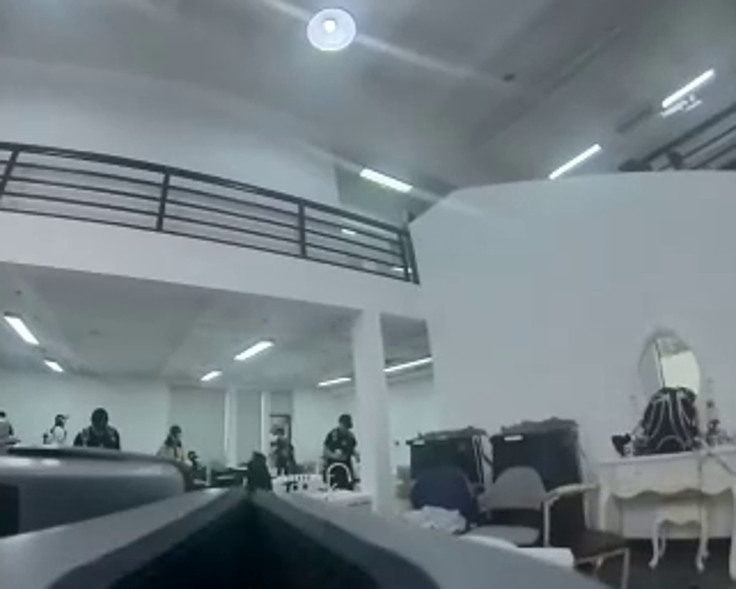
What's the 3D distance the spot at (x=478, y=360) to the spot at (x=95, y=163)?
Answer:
The distance separating the spot at (x=478, y=360) and the spot at (x=95, y=163) is roughly 4.17 m.
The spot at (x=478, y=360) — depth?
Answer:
The depth of the spot at (x=478, y=360) is 3.44 m.
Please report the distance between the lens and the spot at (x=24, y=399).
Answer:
The photo places the spot at (x=24, y=399) at a depth of 4.20 m.
